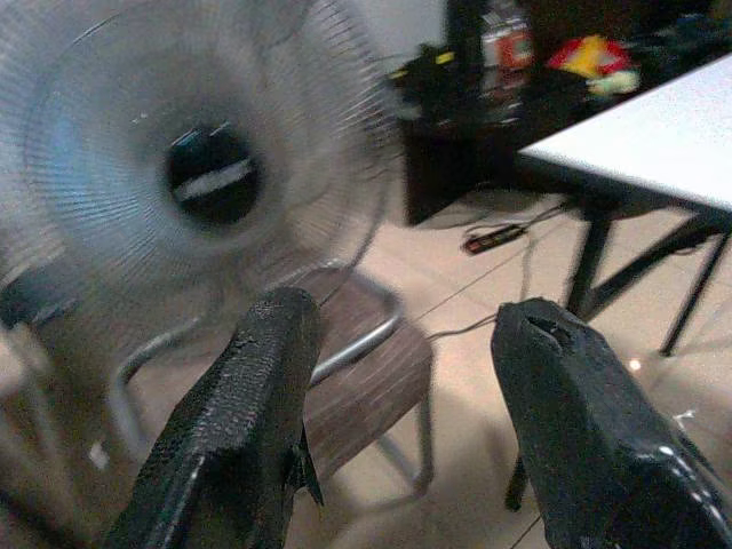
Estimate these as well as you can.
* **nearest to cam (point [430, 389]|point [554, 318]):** point [554, 318]
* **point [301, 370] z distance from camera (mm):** 83
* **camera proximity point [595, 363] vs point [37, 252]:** point [595, 363]
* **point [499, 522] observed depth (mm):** 808
